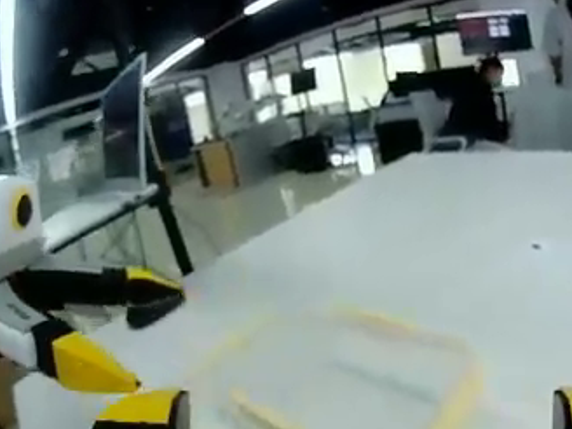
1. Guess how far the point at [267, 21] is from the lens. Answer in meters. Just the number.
5.397
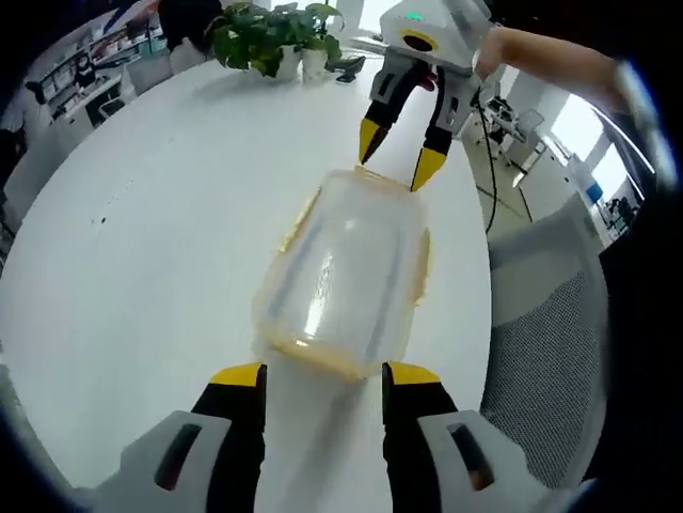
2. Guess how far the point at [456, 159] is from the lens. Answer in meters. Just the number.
0.428
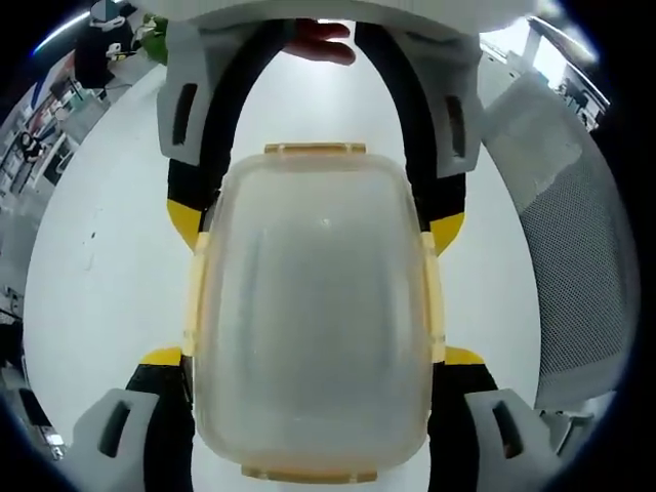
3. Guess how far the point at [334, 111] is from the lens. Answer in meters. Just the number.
0.255
